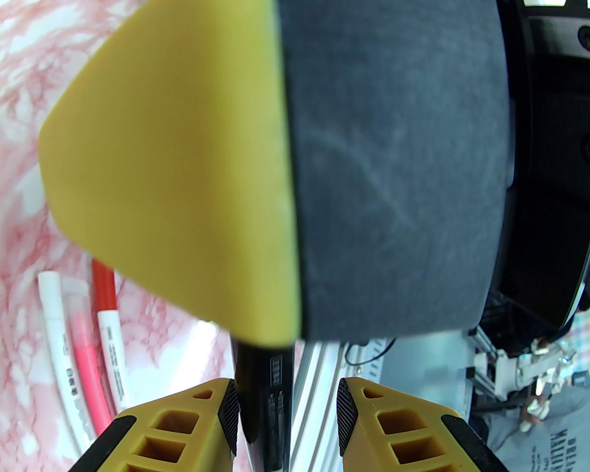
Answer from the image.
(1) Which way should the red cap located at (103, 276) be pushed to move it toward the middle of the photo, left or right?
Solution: right
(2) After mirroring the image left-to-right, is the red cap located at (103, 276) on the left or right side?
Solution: right
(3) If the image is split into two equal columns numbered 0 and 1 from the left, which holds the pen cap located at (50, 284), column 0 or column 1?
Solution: column 0
